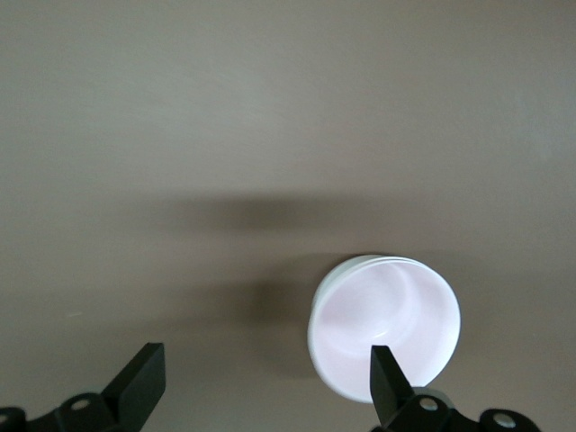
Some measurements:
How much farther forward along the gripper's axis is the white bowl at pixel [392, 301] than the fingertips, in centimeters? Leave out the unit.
15.8
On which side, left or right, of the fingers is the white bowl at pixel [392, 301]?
right
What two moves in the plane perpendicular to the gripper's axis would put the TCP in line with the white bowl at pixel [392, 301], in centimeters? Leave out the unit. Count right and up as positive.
[10.5, -2.8]
